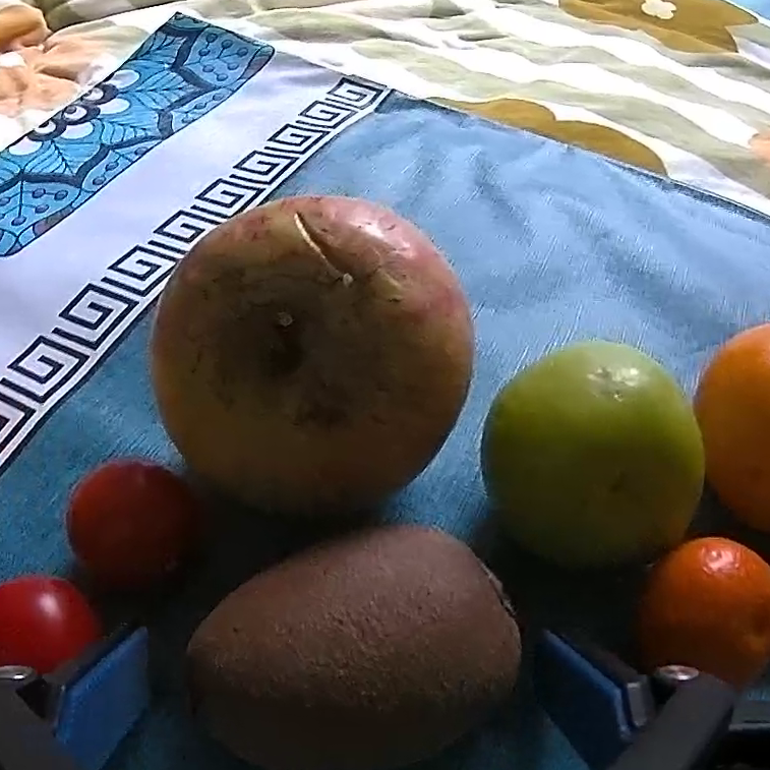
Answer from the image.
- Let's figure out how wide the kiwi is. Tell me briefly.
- Close to 64 mm.
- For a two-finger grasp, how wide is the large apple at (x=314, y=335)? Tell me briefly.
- I'd estimate 69 mm.
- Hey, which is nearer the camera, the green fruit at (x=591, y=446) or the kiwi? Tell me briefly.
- Pretty sure it's the kiwi.
